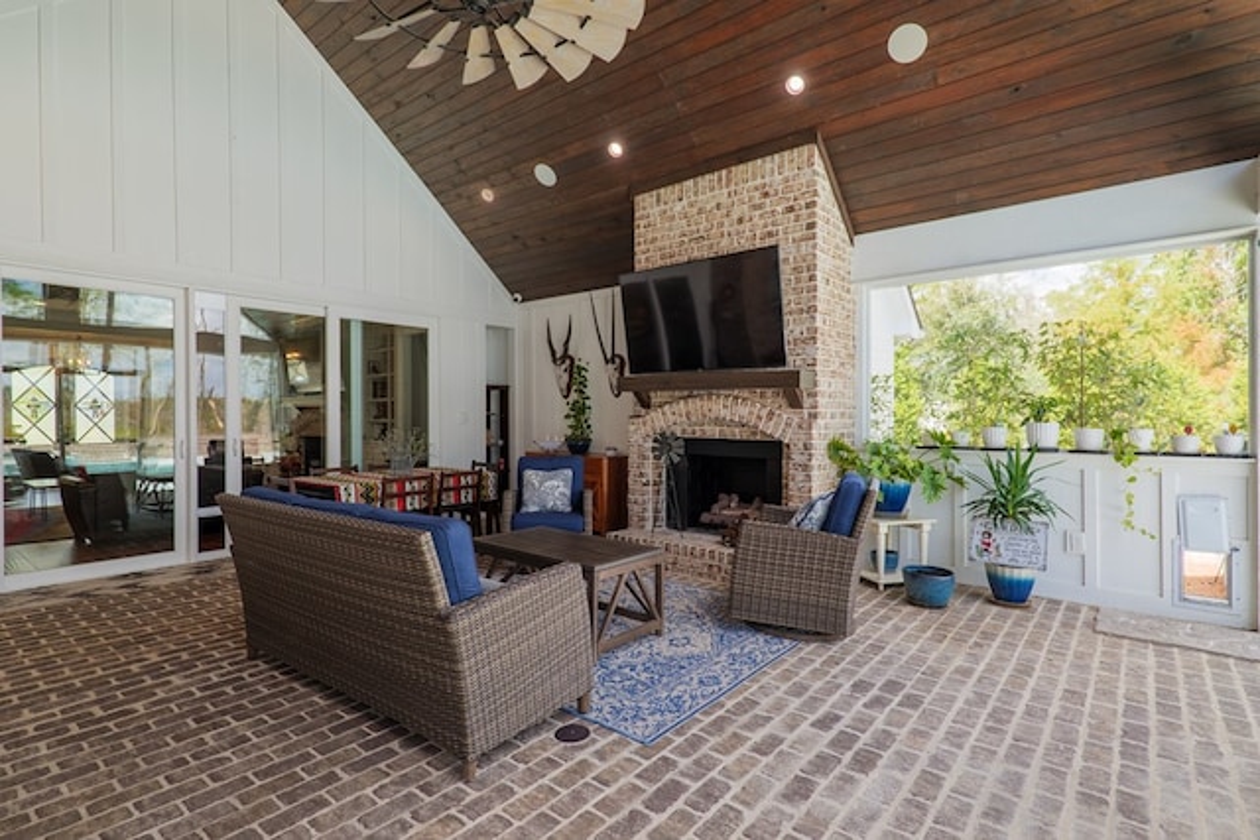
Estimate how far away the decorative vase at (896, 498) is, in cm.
480.5
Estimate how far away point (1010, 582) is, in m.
4.246
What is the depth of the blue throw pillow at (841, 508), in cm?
369.1
